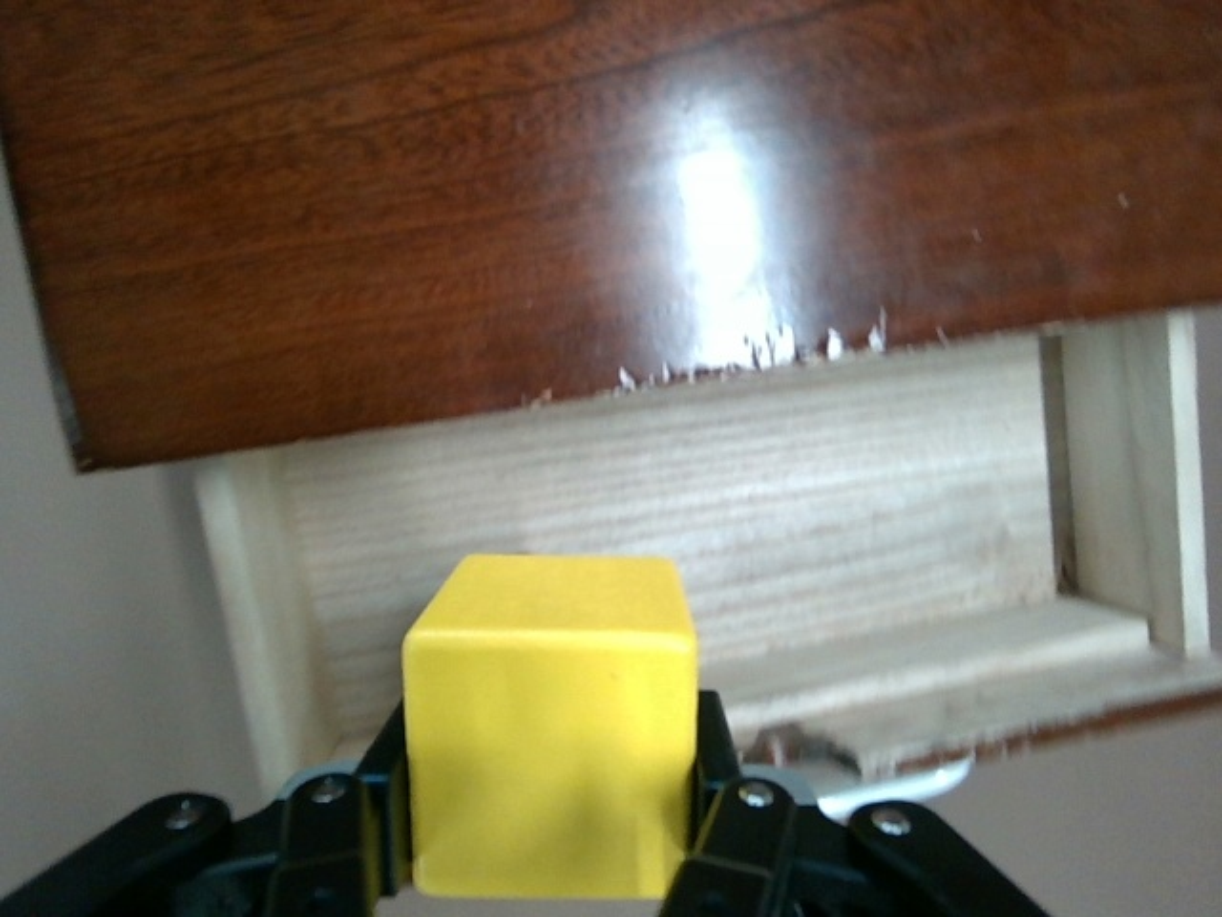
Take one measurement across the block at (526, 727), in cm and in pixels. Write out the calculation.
Actual size ≈ 4.9 cm
Edges: (405, 727), (697, 727)
Size in pixels = 697 − 405 = 292 px
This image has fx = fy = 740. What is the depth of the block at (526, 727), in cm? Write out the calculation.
Distance from the camera = focal length × actual size / size in pixels = 740 × 4.9 / 292 = 12.4 cm
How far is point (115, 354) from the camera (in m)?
0.175
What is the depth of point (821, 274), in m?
0.193
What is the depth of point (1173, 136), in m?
0.203
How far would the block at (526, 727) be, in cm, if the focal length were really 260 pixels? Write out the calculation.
Distance from the camera = focal length × actual size / size in pixels = 260 × 4.9 / 292 = 4.4 cm
